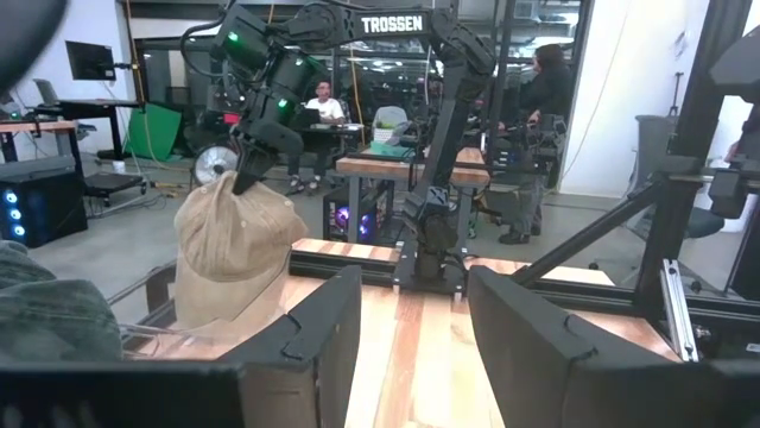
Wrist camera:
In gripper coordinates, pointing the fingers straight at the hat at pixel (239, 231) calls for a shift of 7 inches left and 5 inches down.
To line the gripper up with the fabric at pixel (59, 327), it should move 9 inches left and 4 inches down.
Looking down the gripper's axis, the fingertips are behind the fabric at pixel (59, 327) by 5 inches.
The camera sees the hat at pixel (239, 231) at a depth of 18 inches.
